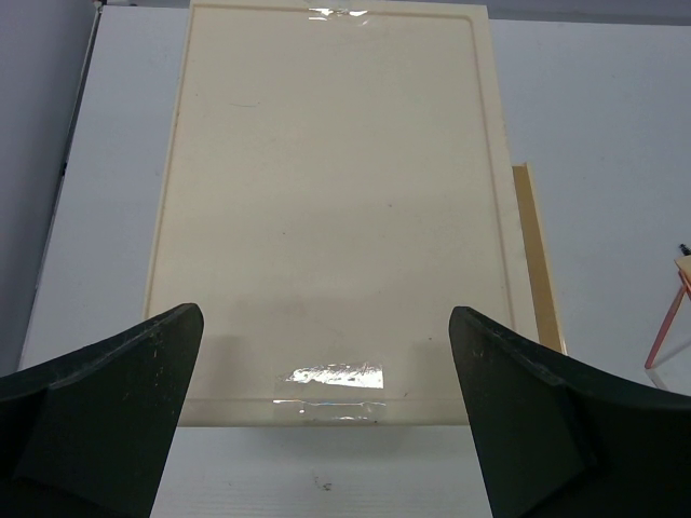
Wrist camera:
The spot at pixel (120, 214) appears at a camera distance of 0.45 meters.
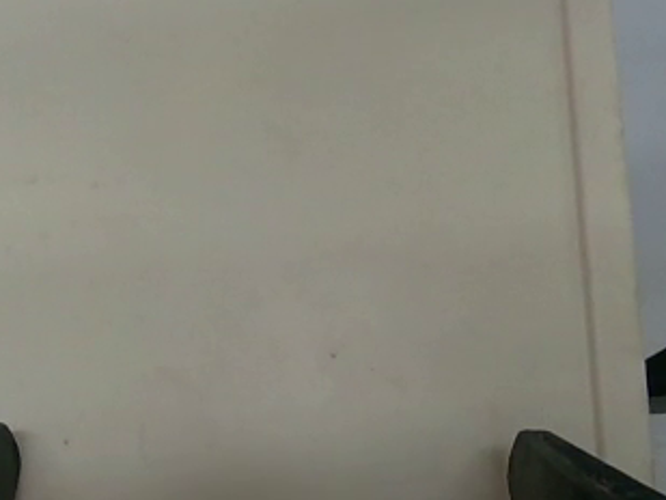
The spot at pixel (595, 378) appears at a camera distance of 0.16 meters.
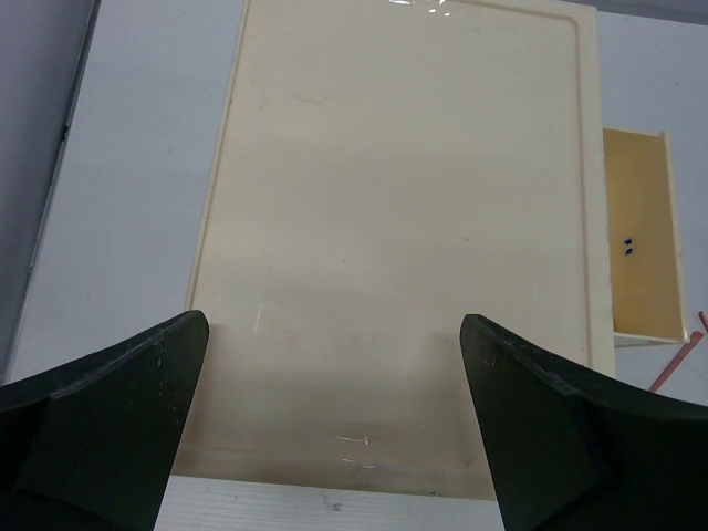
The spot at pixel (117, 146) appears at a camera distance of 0.42 meters.
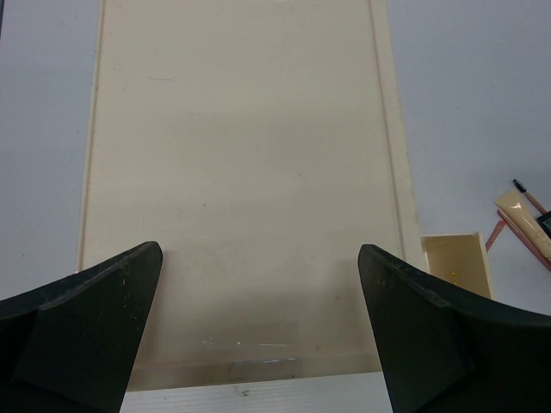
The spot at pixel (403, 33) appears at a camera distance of 0.50 meters.
